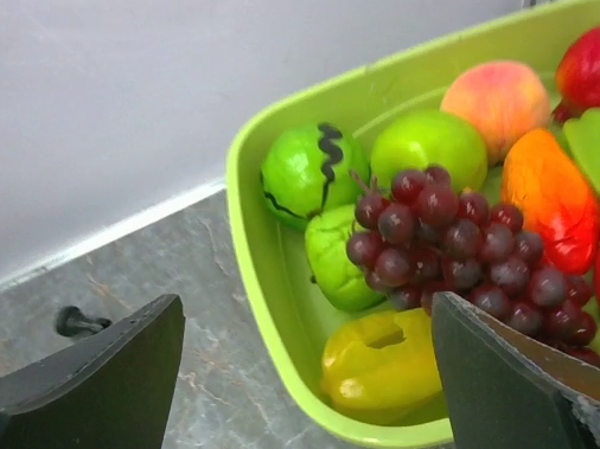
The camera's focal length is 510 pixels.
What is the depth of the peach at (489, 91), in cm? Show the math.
Actual span: about 6.3 cm
Endpoints: (469, 68), (525, 133)
Span in pixels = sqrt((525 - 469)^2 + (133 - 68)^2) = 86 px
Depth = focal length * actual span / span in pixels = 510 * 6.3 / 86 = 37.4 cm
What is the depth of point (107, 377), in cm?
9.4
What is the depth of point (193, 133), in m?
0.501
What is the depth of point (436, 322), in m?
0.148
